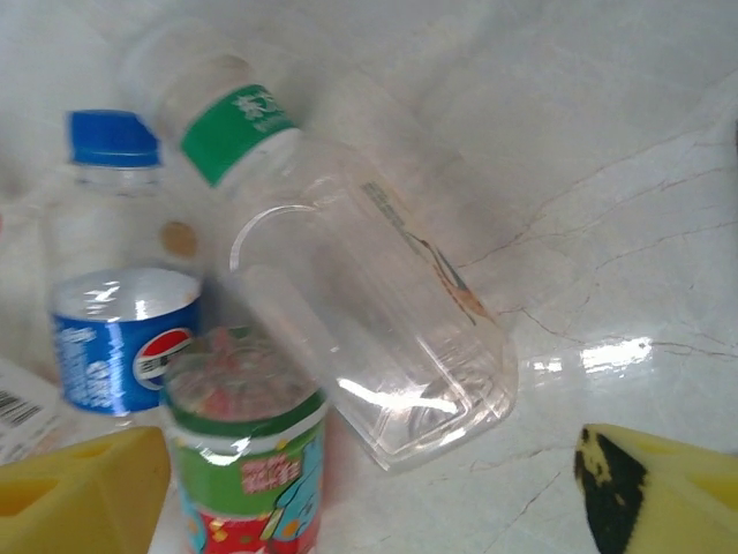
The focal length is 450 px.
- Not the pixel distance, the real one: how far is pixel (294, 80) from pixel (672, 424)?
A. 13.1 in
B. 4.7 in
C. 7.8 in
D. 2.8 in
- C
- Depth estimate for pixel (684, 59), please.
A. 5.5 in
B. 11.4 in
- A
- The blue-labelled bottle at (121, 323) and pixel (438, 44): distance?
A. 4.0 in
B. 6.0 in
- B
- What is the depth value of the blue-labelled bottle at (121, 323)?
A. 6.6 in
B. 4.1 in
- A
- What's the spatial distance between pixel (300, 84) and pixel (684, 59)?
A. 5.1 in
B. 2.5 in
- A
- Quick one: depth of pixel (479, 173)?
A. 3.6 in
B. 6.6 in
- B
- Pixel (42, 526) and pixel (672, 424): how much farther off is the second one?
A. 4.5 in
B. 8.3 in
C. 15.1 in
D. 2.5 in
- A
- From where this photo was taken, how far away is pixel (438, 44)?
A. 11.4 in
B. 6.2 in
- B
